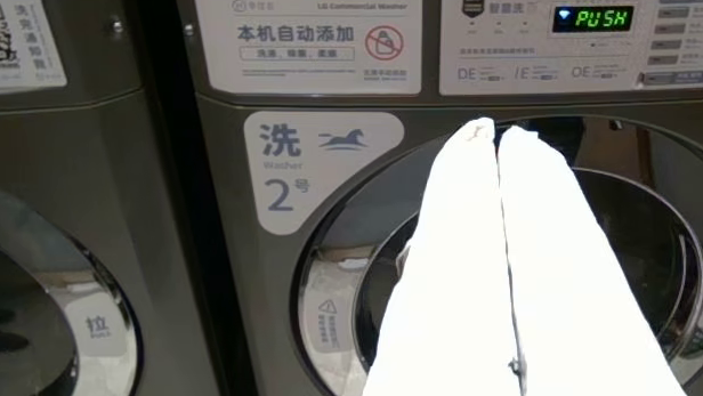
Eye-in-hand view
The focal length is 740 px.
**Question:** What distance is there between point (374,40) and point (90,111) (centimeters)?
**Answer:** approximately 27.3 centimeters

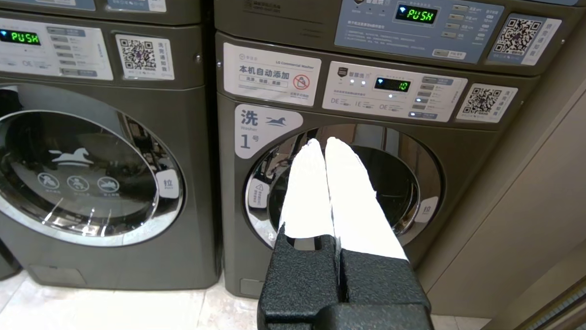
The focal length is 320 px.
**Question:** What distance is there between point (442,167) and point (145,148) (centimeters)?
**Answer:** approximately 73.5 centimeters

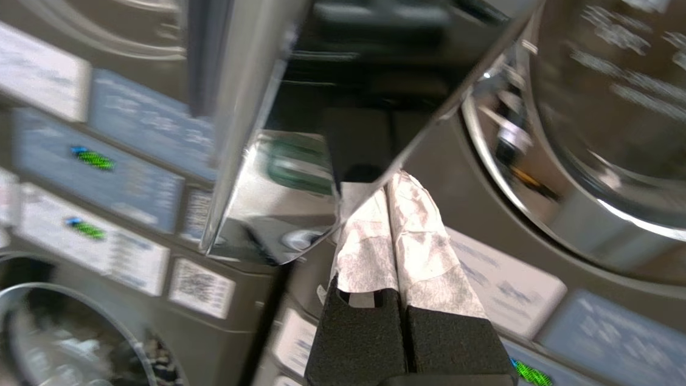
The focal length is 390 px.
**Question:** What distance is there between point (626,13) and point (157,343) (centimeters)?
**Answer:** approximately 84.6 centimeters

